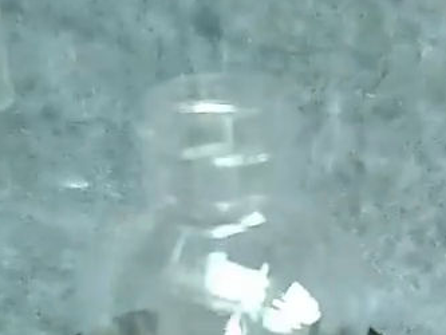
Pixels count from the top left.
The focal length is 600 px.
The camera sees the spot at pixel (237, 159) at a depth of 5.9 in.
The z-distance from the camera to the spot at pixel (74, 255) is 6.5 in.
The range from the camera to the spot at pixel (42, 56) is 6.3 in.
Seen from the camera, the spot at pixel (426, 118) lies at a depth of 6.3 in.
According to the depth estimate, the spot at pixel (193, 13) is 6.2 in from the camera.
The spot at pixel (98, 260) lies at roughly 6.6 in from the camera.
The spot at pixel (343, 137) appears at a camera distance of 6.4 in.
